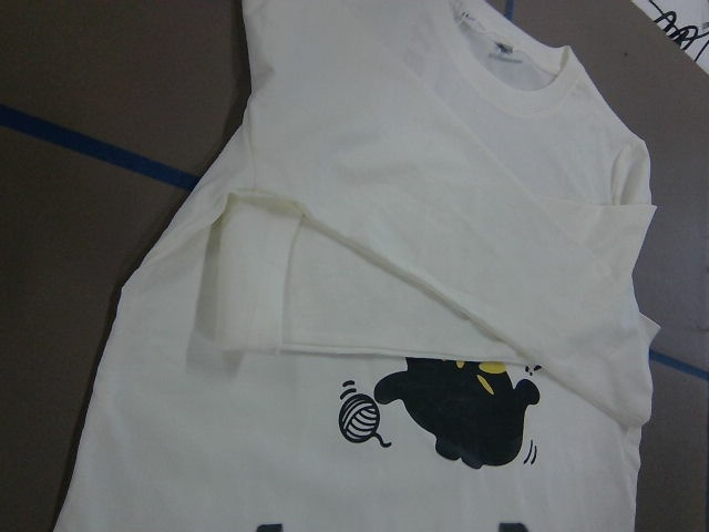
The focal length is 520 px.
I need to know: is pixel x=319, y=194 over 20 centimeters from the camera? True or false?
True.
Pixel x=319, y=194 to pixel x=660, y=413, how far (cm)? Just the number.
44.2
Between pixel x=641, y=150 and pixel x=41, y=454, which is further from where the shot was taken?
pixel x=641, y=150
Checking: how far is pixel x=599, y=437 from pixel x=41, y=454 (cm)? Just the number.
43.9
Kindly provide the distance between pixel x=663, y=269 and pixel x=641, y=150. Measure in cm. Just the number.
13.3
